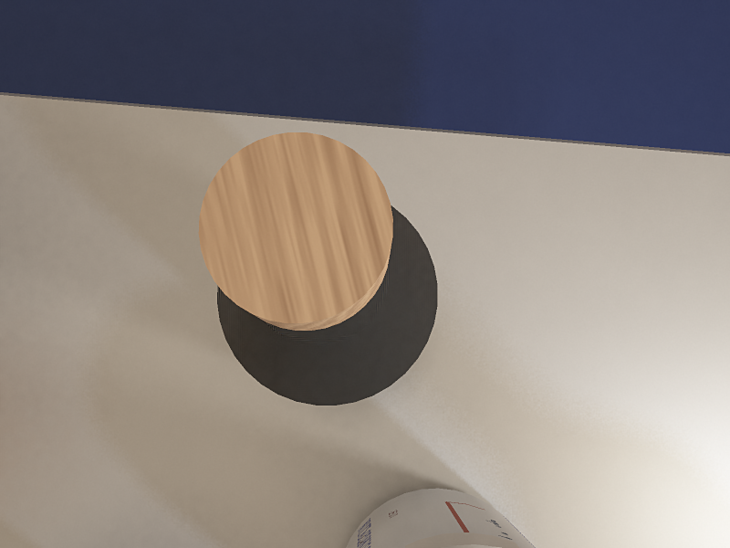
**Question:** Is the bottle at pixel (316, 270) farther from the camera than the point at (491, 522), or is it the other way around?
a) the bottle at pixel (316, 270)
b) the point at (491, 522)
**Answer:** b) the point at (491, 522)

**Question:** Depth of the point at (491, 513) from the viewer?
a) 0.293 m
b) 0.571 m
**Answer:** a) 0.293 m

**Question:** Tell me how far it is between the bottle at pixel (316, 270) and the point at (234, 71).
a) 1.003 m
b) 0.515 m
**Answer:** a) 1.003 m

**Question:** How much farther than the point at (235, 355) is the point at (234, 71) from the camera?
a) 8.541 m
b) 1.848 m
c) 3.973 m
d) 0.860 m
**Answer:** d) 0.860 m

**Question:** What's the camera depth reading for the point at (505, 290)?
a) 0.352 m
b) 0.121 m
c) 0.599 m
d) 0.207 m
**Answer:** a) 0.352 m

**Question:** From where this photo was taken, how far away is the point at (307, 480)?
a) 0.175 m
b) 0.089 m
c) 0.341 m
d) 0.046 m
**Answer:** c) 0.341 m

**Question:** What depth would a depth sensor at the camera report for the point at (276, 138)?
a) 0.069 m
b) 0.123 m
**Answer:** b) 0.123 m

